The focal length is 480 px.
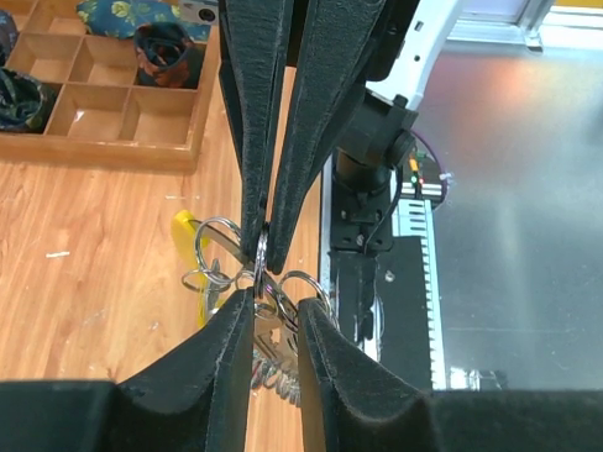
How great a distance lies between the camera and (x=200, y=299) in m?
0.516

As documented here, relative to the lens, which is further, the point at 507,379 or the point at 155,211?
the point at 155,211

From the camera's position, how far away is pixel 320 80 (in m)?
0.123

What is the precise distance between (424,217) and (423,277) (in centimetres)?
7.7

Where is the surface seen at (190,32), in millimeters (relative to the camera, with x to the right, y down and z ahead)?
(-148, -258, 645)

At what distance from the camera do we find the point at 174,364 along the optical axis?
0.283 ft

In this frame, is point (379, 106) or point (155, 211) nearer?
point (379, 106)

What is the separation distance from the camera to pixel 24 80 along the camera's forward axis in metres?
0.550

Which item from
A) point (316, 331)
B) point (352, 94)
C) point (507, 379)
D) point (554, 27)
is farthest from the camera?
point (554, 27)

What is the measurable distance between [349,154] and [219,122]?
0.218 m

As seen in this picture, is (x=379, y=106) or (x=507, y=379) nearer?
(x=379, y=106)

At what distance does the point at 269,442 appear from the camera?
452mm

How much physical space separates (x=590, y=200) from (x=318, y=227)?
33.9 cm

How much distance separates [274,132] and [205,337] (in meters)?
0.058

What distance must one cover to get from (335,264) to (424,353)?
13.3 cm

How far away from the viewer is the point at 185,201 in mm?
573

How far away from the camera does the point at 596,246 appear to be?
577 millimetres

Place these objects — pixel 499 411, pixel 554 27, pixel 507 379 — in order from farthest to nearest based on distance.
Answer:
pixel 554 27 → pixel 507 379 → pixel 499 411

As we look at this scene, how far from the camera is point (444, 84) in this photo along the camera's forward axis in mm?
689

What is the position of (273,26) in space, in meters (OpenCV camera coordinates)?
(-0.007, -0.049, 0.119)

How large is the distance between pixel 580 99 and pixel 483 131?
0.520ft

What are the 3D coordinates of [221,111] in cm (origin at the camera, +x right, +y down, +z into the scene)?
(-10.6, -15.1, 64.1)

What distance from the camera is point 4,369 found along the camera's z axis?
0.466 meters
